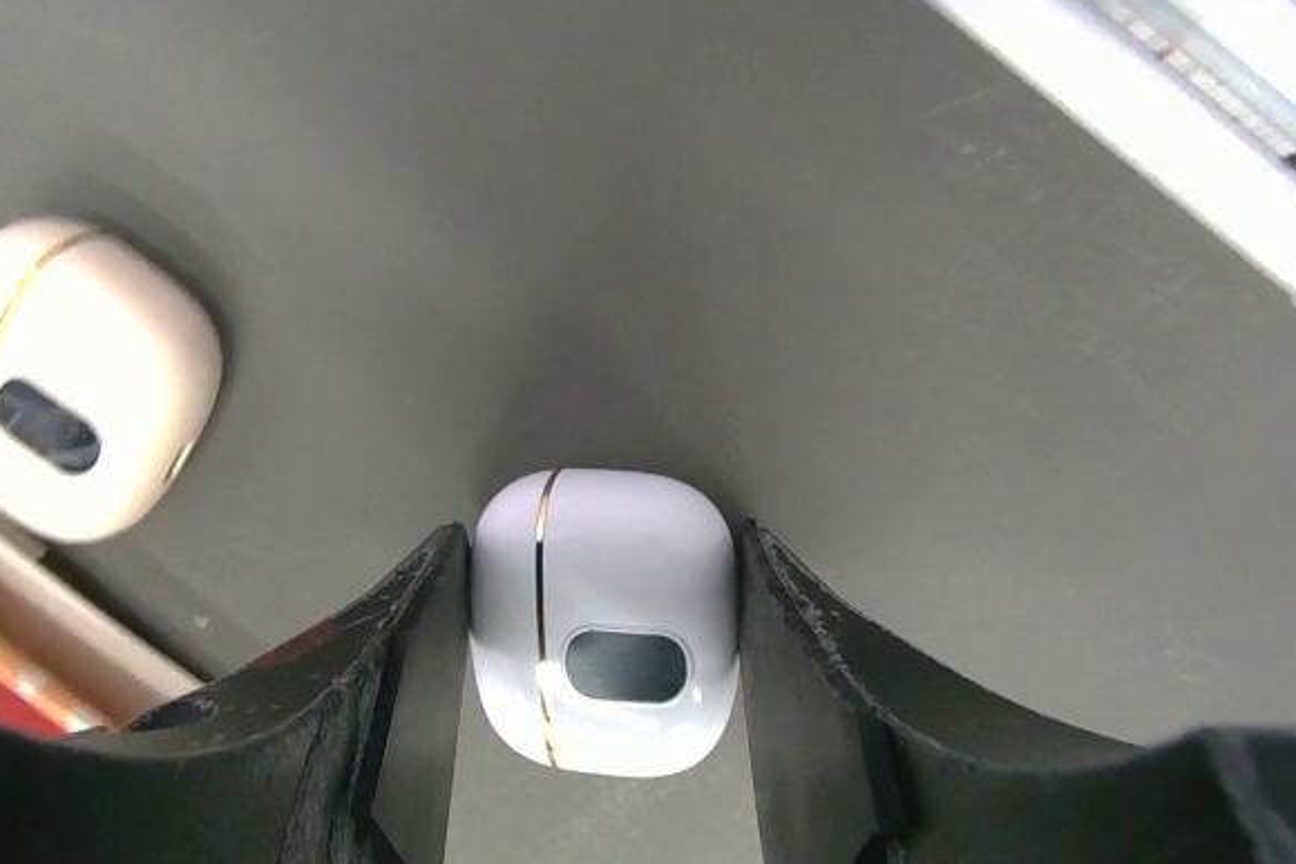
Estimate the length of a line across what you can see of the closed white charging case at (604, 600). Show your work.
Real span ≈ 5.1 cm
Edge pixels: (604, 469), (604, 775)
Span in the image = 775 − 469 = 306 px
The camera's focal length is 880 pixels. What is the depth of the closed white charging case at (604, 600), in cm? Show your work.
Depth = focal length × real span / span in the image = 880 × 5.1 / 306 = 14.7 cm
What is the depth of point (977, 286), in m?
0.135
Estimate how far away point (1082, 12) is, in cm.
12.6
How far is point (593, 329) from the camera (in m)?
0.146
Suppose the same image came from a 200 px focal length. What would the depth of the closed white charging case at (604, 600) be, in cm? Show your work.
Depth = focal length × real span / span in the image = 200 × 5.1 / 306 = 3.3 cm
